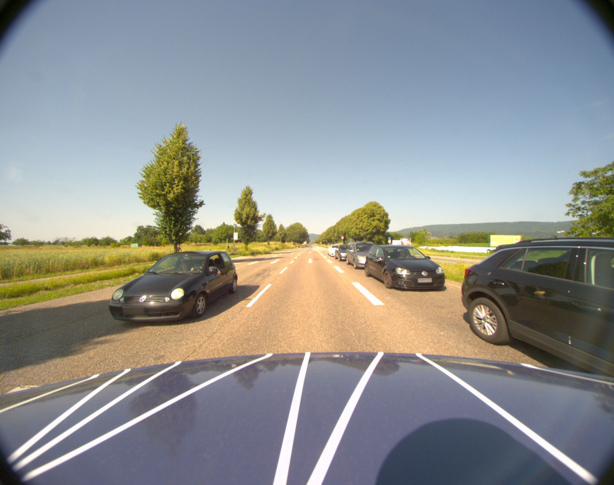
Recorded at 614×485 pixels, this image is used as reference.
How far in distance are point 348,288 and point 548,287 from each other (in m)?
5.40

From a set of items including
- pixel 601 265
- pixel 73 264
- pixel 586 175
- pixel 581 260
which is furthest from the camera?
pixel 586 175

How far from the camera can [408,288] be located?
6427 millimetres

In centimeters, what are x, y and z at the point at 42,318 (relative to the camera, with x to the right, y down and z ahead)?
(-662, 184, 538)

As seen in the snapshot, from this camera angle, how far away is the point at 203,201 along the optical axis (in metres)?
19.1

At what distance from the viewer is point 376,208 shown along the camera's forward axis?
7517 centimetres

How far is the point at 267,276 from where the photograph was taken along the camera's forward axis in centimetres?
1160

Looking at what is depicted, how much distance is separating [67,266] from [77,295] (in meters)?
10.0

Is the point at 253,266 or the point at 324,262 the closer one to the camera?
the point at 253,266

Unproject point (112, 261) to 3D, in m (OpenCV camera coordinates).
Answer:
(-15.85, 1.32, 17.48)

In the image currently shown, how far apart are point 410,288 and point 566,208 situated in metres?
30.0

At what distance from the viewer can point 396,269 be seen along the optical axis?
6931 millimetres

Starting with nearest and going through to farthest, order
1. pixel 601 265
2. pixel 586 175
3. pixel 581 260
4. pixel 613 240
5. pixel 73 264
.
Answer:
pixel 601 265, pixel 581 260, pixel 73 264, pixel 613 240, pixel 586 175

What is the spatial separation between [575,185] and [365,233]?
51.7m

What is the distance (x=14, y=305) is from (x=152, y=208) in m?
11.0

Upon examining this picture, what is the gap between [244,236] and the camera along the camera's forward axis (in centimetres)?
3659

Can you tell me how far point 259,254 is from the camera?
36481mm

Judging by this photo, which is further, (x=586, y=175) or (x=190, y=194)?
(x=586, y=175)

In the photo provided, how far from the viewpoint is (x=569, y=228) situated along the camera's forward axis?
2198cm

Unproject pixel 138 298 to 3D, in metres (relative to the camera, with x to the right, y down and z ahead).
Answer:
(-3.40, 1.07, 4.32)

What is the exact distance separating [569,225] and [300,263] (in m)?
27.6

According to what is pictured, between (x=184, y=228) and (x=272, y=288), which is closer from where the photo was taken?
(x=272, y=288)

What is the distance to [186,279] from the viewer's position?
19.5 ft
